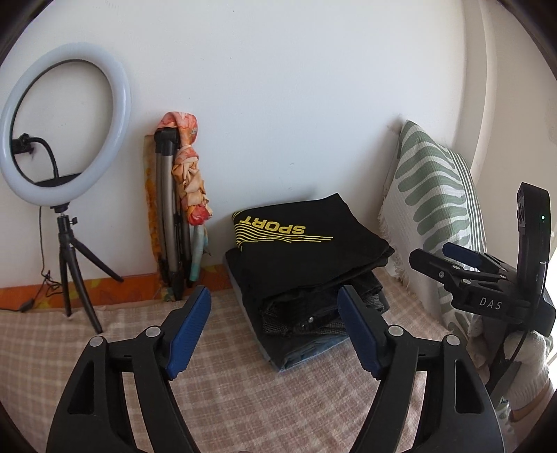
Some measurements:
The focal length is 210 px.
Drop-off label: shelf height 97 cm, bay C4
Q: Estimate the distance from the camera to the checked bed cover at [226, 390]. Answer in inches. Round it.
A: Around 9 inches
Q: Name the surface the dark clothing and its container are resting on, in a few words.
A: A light checked cloth cover
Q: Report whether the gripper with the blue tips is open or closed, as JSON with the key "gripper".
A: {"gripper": "open"}
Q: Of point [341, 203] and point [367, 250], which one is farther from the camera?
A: Point [341, 203]
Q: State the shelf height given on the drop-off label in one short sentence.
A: The shelf height is 97 cm.
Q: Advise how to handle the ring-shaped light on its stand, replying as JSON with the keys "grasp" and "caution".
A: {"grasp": "hold it by the stand rather than the ring", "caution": "move it slowly so it does not tip or pull on its cable"}
